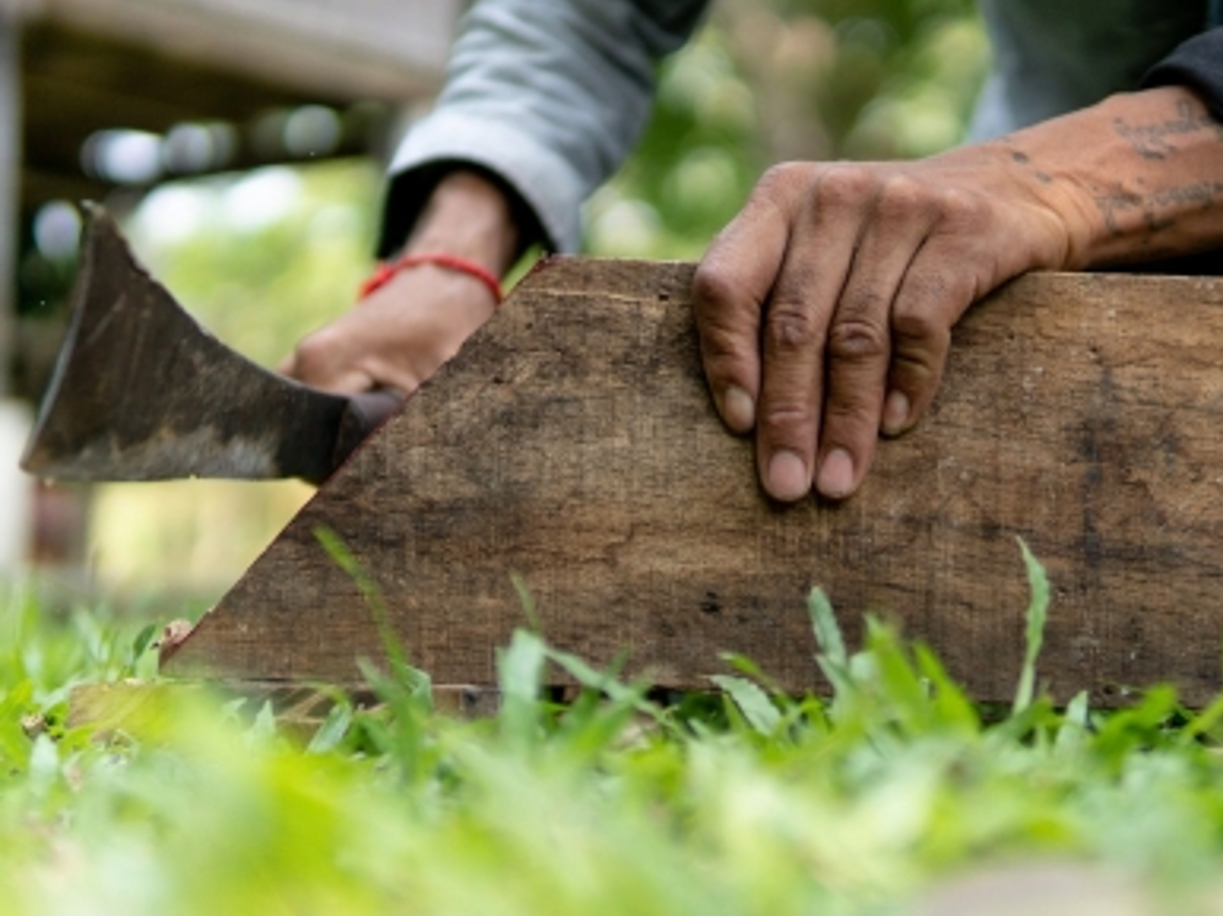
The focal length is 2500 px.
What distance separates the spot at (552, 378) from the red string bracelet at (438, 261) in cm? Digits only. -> 27.3
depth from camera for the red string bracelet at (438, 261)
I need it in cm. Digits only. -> 106.6
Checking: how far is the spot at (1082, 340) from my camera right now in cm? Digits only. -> 80.9
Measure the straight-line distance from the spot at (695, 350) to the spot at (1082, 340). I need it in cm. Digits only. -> 12.5
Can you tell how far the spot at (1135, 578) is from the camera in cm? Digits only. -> 81.1
